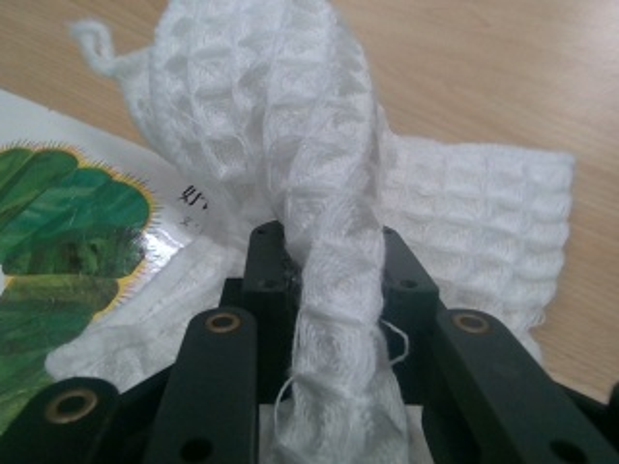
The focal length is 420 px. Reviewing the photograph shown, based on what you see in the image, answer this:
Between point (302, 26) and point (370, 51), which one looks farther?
point (370, 51)

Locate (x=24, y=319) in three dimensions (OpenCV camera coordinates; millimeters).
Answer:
(-80, 25, 113)

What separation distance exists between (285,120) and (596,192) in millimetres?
120

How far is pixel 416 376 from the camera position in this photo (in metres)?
0.077

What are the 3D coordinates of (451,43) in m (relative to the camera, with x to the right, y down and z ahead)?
(0.066, -0.088, 0.198)

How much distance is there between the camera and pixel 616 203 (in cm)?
14.5

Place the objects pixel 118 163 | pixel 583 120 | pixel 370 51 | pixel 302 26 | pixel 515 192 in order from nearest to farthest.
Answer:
pixel 302 26 < pixel 515 192 < pixel 118 163 < pixel 583 120 < pixel 370 51

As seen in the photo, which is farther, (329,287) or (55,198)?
(55,198)

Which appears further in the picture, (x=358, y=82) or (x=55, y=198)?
(x=55, y=198)

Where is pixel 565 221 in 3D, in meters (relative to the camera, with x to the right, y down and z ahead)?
(0.067, -0.003, 0.114)

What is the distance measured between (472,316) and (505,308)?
0.106 feet

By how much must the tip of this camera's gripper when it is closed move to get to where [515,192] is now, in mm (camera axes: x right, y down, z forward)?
(54, -17, 5)

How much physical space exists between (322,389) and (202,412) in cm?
2.3

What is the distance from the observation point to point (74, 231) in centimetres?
12.9

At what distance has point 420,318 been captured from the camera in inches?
2.94

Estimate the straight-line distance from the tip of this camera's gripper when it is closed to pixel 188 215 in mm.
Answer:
47

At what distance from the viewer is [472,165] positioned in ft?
0.415

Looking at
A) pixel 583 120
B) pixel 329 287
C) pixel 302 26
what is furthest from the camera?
pixel 583 120

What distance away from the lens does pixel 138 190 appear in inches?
5.41

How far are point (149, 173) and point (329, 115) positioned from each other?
8.0 cm

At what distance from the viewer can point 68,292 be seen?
0.117 m

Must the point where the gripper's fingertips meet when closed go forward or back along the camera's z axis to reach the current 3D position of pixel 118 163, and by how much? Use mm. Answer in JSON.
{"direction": "forward", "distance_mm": 31}

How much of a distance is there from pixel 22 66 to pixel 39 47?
0.056ft

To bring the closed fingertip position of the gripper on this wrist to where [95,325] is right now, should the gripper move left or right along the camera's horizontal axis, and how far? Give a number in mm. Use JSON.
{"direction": "left", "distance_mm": 54}

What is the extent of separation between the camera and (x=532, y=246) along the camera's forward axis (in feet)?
0.354

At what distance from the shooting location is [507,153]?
0.129m

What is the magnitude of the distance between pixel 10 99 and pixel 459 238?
0.587ft
